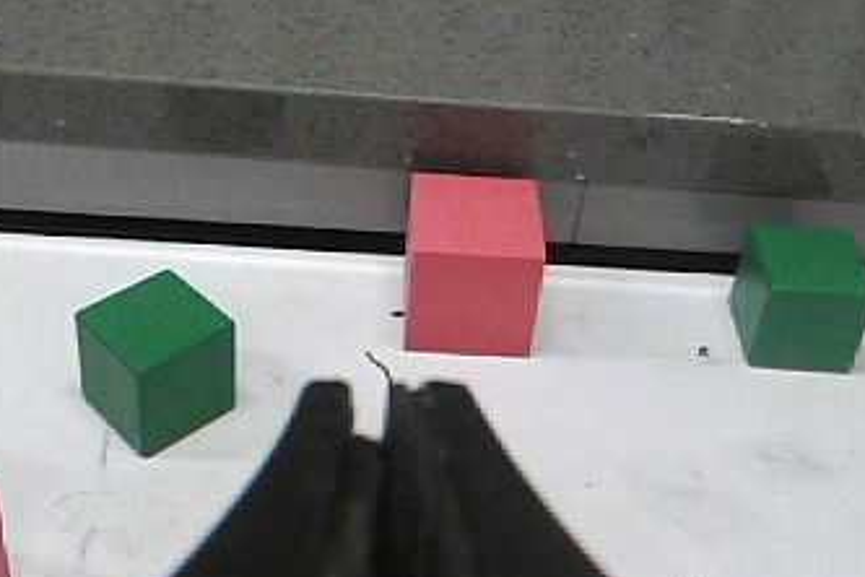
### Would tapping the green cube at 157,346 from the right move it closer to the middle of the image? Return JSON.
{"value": "no"}

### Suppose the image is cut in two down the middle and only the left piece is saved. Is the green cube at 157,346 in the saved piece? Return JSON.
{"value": "yes"}

